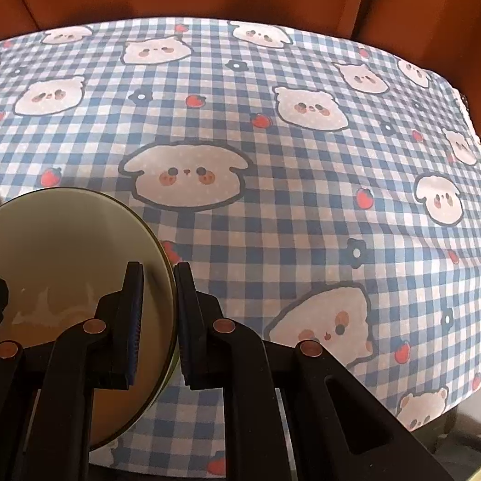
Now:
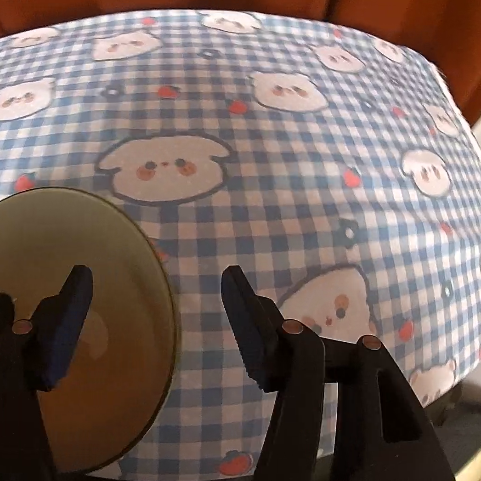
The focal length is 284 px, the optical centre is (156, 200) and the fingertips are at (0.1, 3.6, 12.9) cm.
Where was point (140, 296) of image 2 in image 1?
[153, 297]
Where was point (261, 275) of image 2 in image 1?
[267, 286]
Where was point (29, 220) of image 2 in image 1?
[47, 216]
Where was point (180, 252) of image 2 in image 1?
[193, 257]
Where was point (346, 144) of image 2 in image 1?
[363, 166]
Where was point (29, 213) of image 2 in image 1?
[47, 210]
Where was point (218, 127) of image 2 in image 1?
[241, 140]
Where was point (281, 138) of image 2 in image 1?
[300, 154]
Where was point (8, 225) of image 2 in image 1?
[26, 217]
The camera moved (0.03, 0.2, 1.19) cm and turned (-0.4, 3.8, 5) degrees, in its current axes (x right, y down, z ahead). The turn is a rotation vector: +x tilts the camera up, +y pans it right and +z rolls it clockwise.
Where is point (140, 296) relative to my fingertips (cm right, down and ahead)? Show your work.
Match in image 1: (153, 297)
Lens distortion: small
With the camera's turn undone = (153, 297) rotated by (0.4, -3.8, -5) degrees = (143, 296)
Shift in x = 143 - 140 = 3 px, too small to triangulate
Estimated depth: about 12.0 cm
Right of the camera = (x - centre x) * depth / focal length = (140 - 156) * 12.0 / 284 = -0.7 cm
Down from the camera = (y - centre y) * depth / focal length = (296 - 200) * 12.0 / 284 = 4.1 cm
Offset = (right, down, depth) - fingertips = (-0.7, 4.1, 12.0) - (0.1, 3.6, 12.9) = (-0.8, 0.5, -0.9) cm
Is that point where the fingertips would close? yes
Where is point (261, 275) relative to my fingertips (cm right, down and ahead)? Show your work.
Match in image 1: (267, 286)
Lens distortion: too large to triangulate
Estimated depth: about 20.2 cm
Right of the camera: about 8.1 cm
Down from the camera: about 5.8 cm
Offset = (right, down, depth) - fingertips = (8.1, 5.8, 20.2) - (0.1, 3.6, 12.9) = (8.0, 2.2, 7.3) cm
Is that point where the fingertips would close? no
